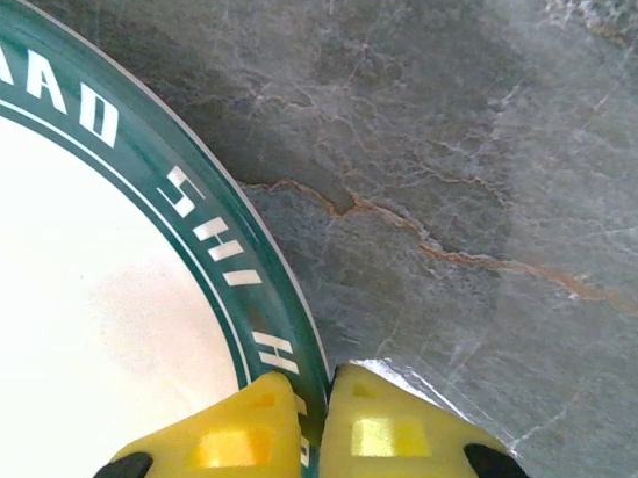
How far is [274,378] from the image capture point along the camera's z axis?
8.7cm

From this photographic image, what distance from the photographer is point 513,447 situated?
0.350 ft

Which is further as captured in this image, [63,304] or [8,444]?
[8,444]

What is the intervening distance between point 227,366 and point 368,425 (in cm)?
4.2

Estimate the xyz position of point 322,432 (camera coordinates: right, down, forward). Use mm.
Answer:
(1, 28, 67)

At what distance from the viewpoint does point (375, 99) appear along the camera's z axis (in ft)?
0.272

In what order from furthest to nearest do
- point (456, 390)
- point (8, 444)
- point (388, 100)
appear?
point (8, 444) > point (456, 390) > point (388, 100)

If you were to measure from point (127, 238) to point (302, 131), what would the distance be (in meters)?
0.044

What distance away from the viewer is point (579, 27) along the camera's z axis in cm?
7.4

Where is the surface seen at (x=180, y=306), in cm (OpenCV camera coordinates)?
(-3.0, 1.5, 10.0)

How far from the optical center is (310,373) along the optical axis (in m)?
0.088

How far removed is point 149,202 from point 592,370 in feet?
0.320

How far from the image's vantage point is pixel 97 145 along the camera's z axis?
86 mm

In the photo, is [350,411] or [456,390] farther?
[456,390]

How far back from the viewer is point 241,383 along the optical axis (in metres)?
0.103

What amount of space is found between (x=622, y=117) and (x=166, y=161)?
0.080 meters

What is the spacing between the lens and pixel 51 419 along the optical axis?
0.406 ft

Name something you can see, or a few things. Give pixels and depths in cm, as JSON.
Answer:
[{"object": "green-rimmed plate", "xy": [64, 295], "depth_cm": 10.7}]
